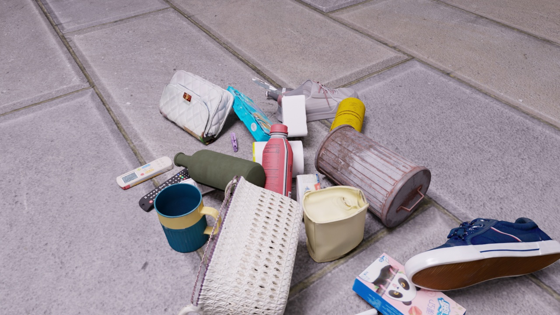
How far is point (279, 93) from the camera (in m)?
1.088
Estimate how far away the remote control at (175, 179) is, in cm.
86.3
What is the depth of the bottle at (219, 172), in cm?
79.2
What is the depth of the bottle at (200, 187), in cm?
84.4
